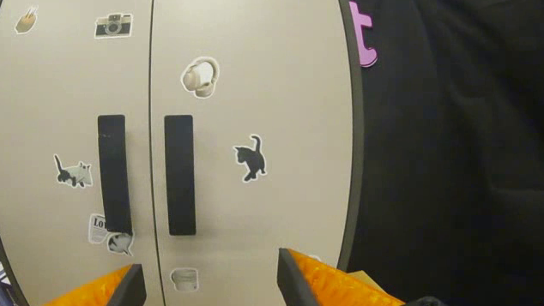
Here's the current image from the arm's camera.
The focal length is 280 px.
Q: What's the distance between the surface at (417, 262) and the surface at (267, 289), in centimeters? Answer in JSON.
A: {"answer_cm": 90.1}
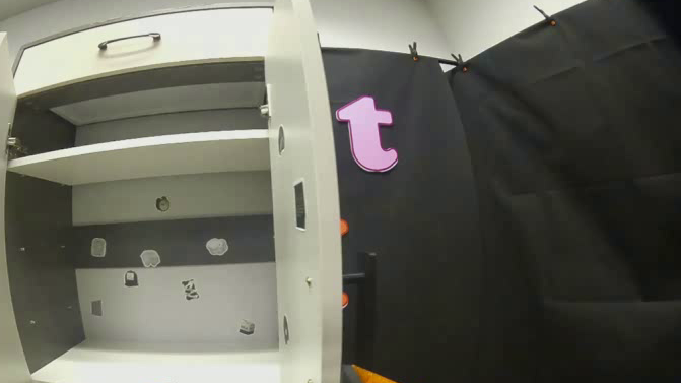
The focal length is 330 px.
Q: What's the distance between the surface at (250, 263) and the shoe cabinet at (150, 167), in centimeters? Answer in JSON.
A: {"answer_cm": 33.8}
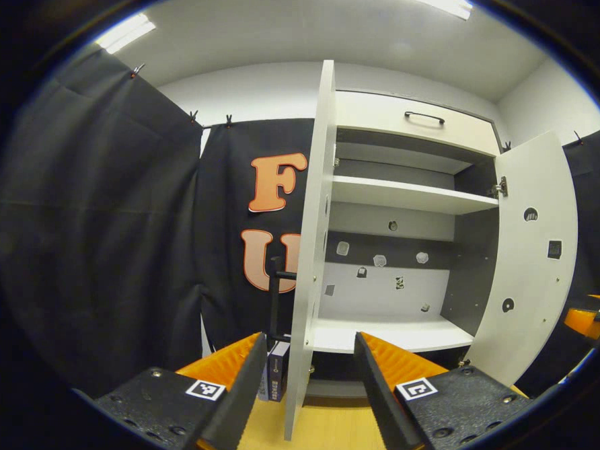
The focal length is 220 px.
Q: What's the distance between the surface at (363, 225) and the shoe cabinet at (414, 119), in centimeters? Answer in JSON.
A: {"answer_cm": 19.2}
